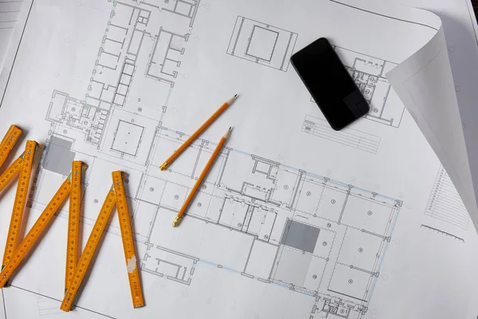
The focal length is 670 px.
Q1. What's the camera's distance to the spot at 389,83? Report lengths in cm.
A1. About 109.4 centimeters

Q2. From this vantage point, how far off is the yellow pencil at 201,178? Report lengths in cm.
A2. About 108.8 centimeters

Q3. I'm checking: the yellow folding ruler at 94,242 further than 72 centimeters from the camera?
A3. Yep

Q4. Where along the depth axis is the black smartphone at 330,84, counting from the camera? Report lengths in cm.
A4. About 109.2 centimeters

Q5. The yellow pencil at 201,178 to the yellow folding ruler at 94,242, how far? Report lengths in cm.
A5. About 20.2 centimeters

Q6. Say the depth of the spot at 200,192. Report lengths in cm.
A6. About 109.9 centimeters

Q7. I want to know how far the spot at 72,187 is from the camera. Report lengths in cm.
A7. About 108.7 centimeters

Q8. How far away from the viewer does the spot at 160,85 sit? Report lengths in cm.
A8. About 110.3 centimeters

